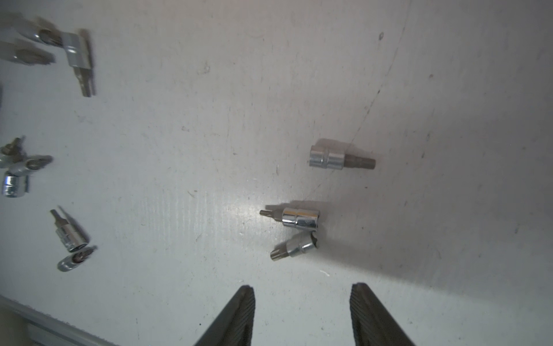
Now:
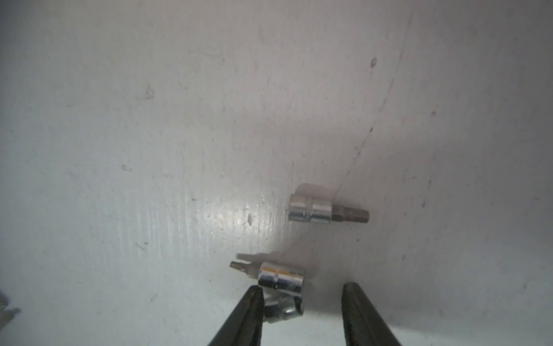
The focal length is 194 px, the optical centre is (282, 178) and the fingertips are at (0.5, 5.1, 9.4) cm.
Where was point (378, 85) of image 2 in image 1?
[384, 54]
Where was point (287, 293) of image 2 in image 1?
[305, 229]
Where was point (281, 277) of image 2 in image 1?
[300, 218]
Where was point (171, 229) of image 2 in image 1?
[216, 179]
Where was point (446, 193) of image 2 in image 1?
[443, 145]
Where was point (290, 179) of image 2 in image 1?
[311, 134]
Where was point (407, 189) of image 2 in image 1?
[408, 141]
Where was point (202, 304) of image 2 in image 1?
[236, 244]
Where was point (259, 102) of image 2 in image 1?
[289, 72]
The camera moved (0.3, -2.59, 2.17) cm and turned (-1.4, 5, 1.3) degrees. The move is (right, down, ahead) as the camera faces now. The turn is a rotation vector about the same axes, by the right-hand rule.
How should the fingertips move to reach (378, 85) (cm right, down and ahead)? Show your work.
Same point in image 1: (384, 54)
Lens distortion: small, but non-square pixels can throw off triangulation
Depth by eye ≈ 7.6 cm
Right of the camera ≈ 3.8 cm
Down from the camera ≈ -3.4 cm
Offset = (right, down, depth) - fingertips = (3.8, -3.4, 7.6) - (0.5, 5.1, 9.4) = (3.3, -8.5, -1.8) cm
Between the fingers? no
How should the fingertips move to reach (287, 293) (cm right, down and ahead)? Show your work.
Same point in image 1: (305, 229)
Lens distortion: small
With the camera's turn undone = (305, 229) rotated by (1.4, -5, -1.3) degrees = (289, 223)
Parallax in y = 223 - 293 = -70 px
Pixels from centre = 223 - 178 = 45 px
Depth = (focal length · move down - pixels from centre · move ahead) / parallax = (194 · (-2.59) - 45 · 2.17) / (-70) = (-502.46 - 97.65) / (-70) = -600.11 / (-70) = 8.6 cm
Right of the camera ≈ 0.2 cm
Down from the camera ≈ 4.7 cm
Offset = (right, down, depth) - fingertips = (0.2, 4.7, 8.6) - (0.5, 5.1, 9.4) = (-0.3, -0.4, -0.8) cm
Between the fingers? yes
